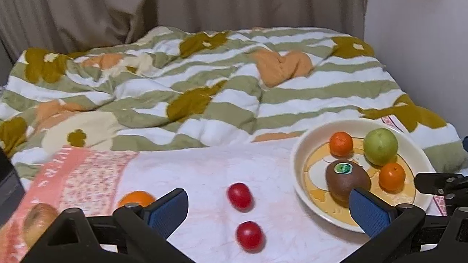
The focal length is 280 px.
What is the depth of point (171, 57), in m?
1.08
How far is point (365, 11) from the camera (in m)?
1.29
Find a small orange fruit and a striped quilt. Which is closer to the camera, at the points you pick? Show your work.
Small orange fruit: at (341, 142), depth ≈ 38.2 cm
Striped quilt: at (173, 89), depth ≈ 89.6 cm
Compare the depths: 38.2 < 89.6
Closer to the camera: small orange fruit
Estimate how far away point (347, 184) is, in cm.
31.4
